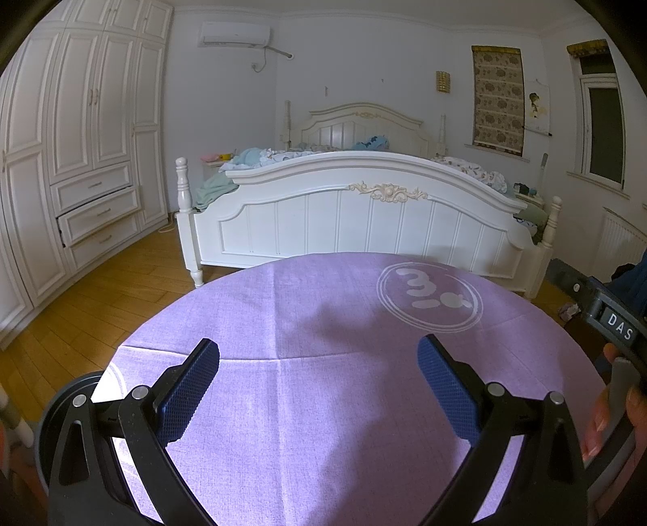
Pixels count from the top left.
- If I drew a straight line from the surface at [446, 162] to the surface at [205, 148], how long would it be?
- About 236.9 centimeters
- what is distance of the surface at [284, 185] to the camera
- About 87.7 centimeters
- Depth of the surface at [147, 153] from the viewer?
- About 163.6 centimeters
- From the camera's viewpoint, is the surface at [446, 162] closer in than the surface at [430, 166]?
- Nope
- Tell me if the surface at [500, 248] is farther away than the surface at [205, 148].
- Nope
- How far does the surface at [337, 135] sit from the surface at [500, 248]?
- About 201.0 centimeters
- What depth would a depth sensor at the camera report for the surface at [337, 135]?
- About 229.2 centimeters
